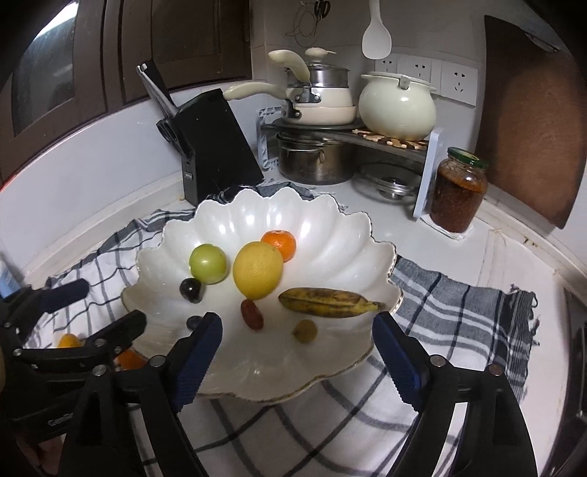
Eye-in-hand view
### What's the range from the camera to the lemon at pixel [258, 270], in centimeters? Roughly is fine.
about 22 centimeters

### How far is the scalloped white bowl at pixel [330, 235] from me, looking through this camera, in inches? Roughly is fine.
about 12 inches

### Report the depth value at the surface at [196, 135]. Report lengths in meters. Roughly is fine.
about 0.34 meters

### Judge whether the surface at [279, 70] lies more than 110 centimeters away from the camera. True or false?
false

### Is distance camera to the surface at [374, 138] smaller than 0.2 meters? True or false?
false

